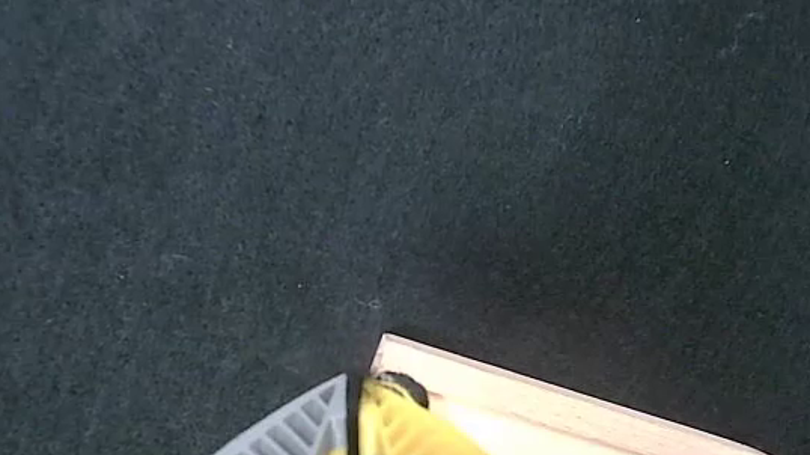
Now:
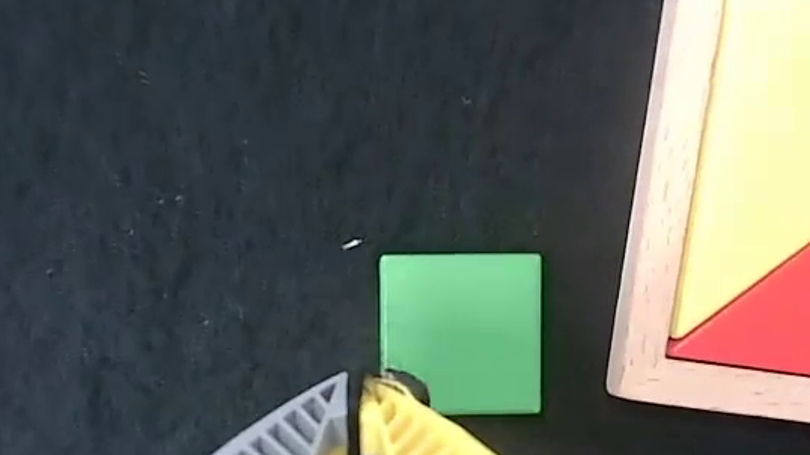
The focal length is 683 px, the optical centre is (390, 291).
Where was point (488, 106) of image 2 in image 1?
out of view
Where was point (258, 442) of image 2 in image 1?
on the gripper
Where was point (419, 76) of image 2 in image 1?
out of view
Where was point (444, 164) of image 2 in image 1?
out of view
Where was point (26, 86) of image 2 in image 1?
out of view
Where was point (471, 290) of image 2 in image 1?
out of view
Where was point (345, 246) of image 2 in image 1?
out of view
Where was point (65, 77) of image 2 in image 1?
out of view
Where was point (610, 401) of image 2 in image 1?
out of view
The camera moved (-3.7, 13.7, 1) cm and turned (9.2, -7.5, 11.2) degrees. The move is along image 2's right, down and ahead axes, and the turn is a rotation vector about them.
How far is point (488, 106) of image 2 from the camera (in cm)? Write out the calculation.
Same point in image 1: out of view, so can't triangulate
Estimated depth: about 15.7 cm
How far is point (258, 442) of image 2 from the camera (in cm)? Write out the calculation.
Same point in image 1: it moves with the camera, so can't triangulate
Estimated depth: about 11.0 cm
